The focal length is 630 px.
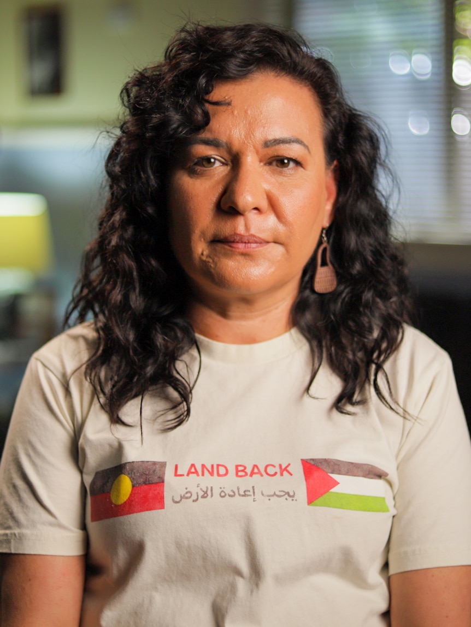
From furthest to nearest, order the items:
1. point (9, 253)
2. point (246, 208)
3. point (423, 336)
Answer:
point (9, 253), point (423, 336), point (246, 208)

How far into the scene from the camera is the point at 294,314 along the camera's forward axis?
1.20m

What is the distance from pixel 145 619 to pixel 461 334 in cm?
102

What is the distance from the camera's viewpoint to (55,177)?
347cm

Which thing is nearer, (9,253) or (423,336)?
(423,336)

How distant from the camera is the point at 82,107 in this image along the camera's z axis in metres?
3.38

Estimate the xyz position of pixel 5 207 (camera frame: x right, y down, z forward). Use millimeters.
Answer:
(-1219, -562, 3350)

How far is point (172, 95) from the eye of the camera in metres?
1.10

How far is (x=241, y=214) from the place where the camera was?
102 cm

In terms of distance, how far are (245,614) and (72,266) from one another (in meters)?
2.80

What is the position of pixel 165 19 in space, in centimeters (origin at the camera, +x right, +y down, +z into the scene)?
(-34, -145, 311)

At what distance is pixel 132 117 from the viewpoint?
1.18 metres

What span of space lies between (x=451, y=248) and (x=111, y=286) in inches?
40.5

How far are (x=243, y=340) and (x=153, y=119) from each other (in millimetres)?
420

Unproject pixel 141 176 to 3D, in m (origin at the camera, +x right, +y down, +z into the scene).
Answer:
(-0.17, -0.25, 1.15)

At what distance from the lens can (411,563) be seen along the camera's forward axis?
1.05m

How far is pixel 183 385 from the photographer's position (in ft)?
3.60

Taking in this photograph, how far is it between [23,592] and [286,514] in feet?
1.50

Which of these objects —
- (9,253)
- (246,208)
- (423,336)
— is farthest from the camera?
(9,253)

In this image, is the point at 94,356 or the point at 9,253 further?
the point at 9,253

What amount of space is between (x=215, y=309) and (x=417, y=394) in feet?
1.28

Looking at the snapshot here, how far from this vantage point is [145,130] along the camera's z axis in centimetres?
113

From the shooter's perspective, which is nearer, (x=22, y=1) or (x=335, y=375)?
(x=335, y=375)
